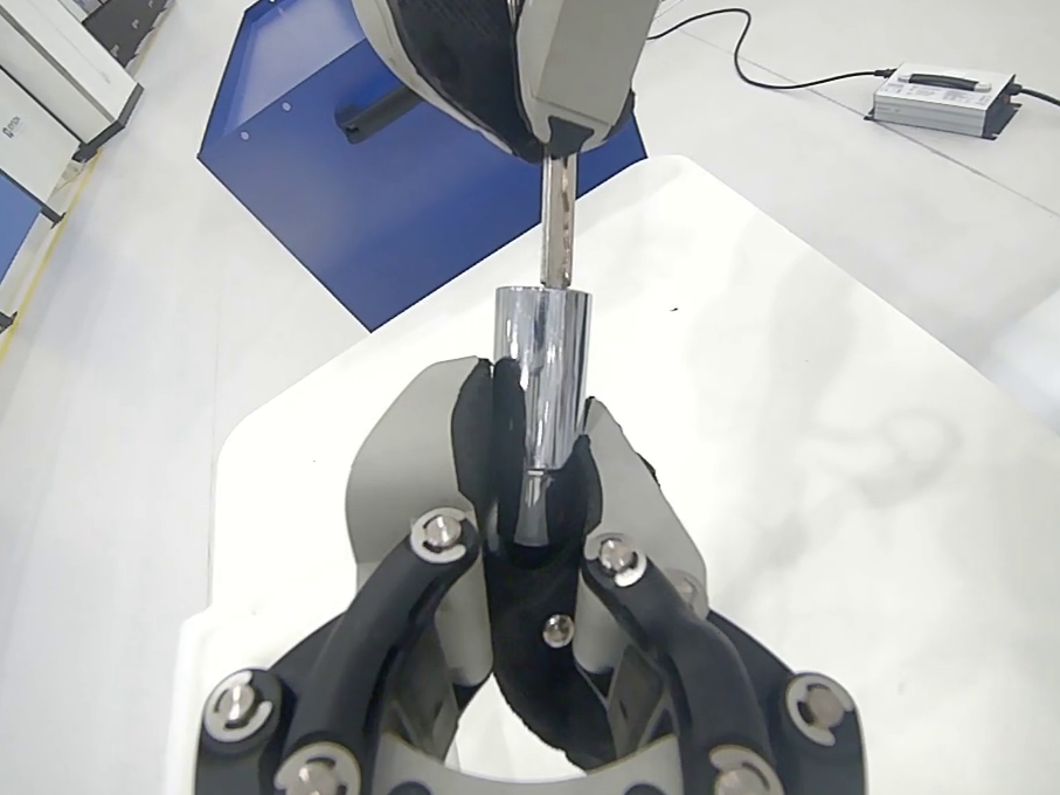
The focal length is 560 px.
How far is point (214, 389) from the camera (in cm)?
189.1
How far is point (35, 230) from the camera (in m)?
3.993
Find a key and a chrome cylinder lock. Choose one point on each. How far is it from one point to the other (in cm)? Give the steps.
Key: at (559, 230), depth ≈ 11.0 cm
Chrome cylinder lock: at (546, 354), depth ≈ 11.5 cm
Difference across the image ≈ 2.4 cm
Depth difference = 11.5 - 11.0 = 0.5 cm
Distance = √(difference across the image² + depth difference²) = √(2.4² + 0.5²) = 2.5 cm
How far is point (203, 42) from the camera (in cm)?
507.5
